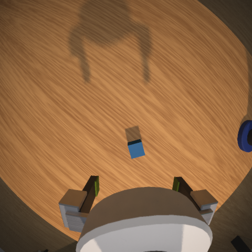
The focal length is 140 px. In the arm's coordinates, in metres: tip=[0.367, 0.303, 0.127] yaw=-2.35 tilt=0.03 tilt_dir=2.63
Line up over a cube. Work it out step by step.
Cube: pixel (136, 148)
Going straight down, the gripper lands at: (132, 156)
Offset right in the image ≈ 0.006 m
Offset up in the image ≈ 0.016 m
Image right, in the arm's axes = (cos(yaw), sin(yaw)) = (cos(-2.35), sin(-2.35)) = (-0.703, -0.711)
Image up, in the arm's axes = (-sin(yaw), cos(yaw)) = (0.711, -0.703)
Move = offset right × image right + offset up × image up = 0.006 × (-0.703, -0.711) + 0.016 × (0.711, -0.703) = (0.007, -0.016) m
Target = tip + move = (0.367, 0.303) + (0.007, -0.016) = (0.374, 0.287) m
Length of the move = √(0.007² + (-0.016)²) = 0.017 m
Lined up already (within 0.02 m)? 0.017 < 0.02, so yes
